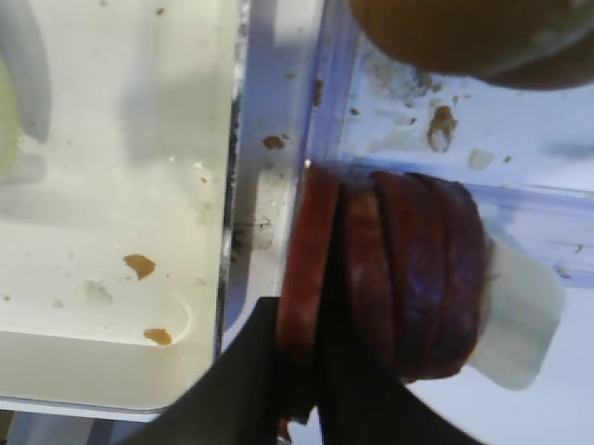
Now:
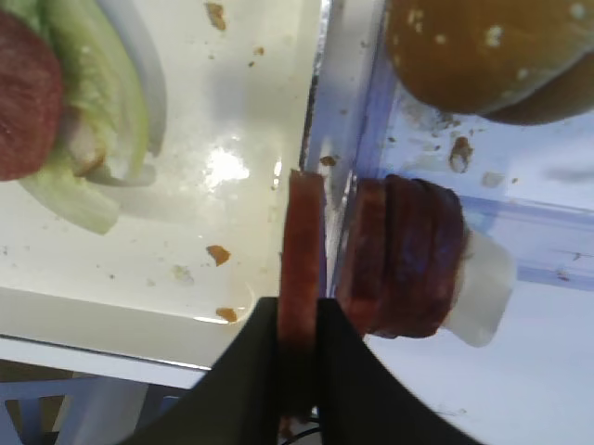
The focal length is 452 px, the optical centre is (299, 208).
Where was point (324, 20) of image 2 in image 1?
out of view
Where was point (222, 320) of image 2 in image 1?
[152, 343]
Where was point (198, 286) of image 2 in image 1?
[119, 305]
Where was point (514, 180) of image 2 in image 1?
[507, 159]
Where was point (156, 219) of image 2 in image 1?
[53, 224]
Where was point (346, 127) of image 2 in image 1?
[295, 97]
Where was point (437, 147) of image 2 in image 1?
[412, 120]
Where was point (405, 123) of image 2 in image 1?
[371, 90]
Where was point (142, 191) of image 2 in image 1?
[30, 189]
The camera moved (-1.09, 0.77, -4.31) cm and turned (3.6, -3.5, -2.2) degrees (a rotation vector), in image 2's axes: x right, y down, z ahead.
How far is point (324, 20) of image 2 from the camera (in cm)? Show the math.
Match in image 1: out of view, so can't triangulate
Depth: about 15.9 cm
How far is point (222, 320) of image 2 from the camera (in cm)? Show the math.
Match in image 1: (152, 343)
Lens distortion: small
With the camera's turn undone = (152, 343) rotated by (-3.6, 3.5, 2.2) degrees = (174, 366)
Shift in x = 174 - 222 = -48 px
Pixels from centre = 174 - 299 = -125 px
Depth = (focal length * move right - pixels from centre * move ahead) / shift = (452 * (-1.09) - (-125) * (-4.31)) / (-48) = (-492.68 - 538.75) / (-48) = -1031.43 / (-48) = 21.5 cm
